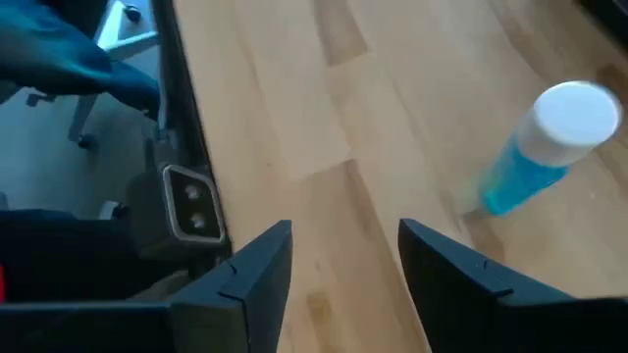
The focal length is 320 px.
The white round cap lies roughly 3.0 in from the fingertips.
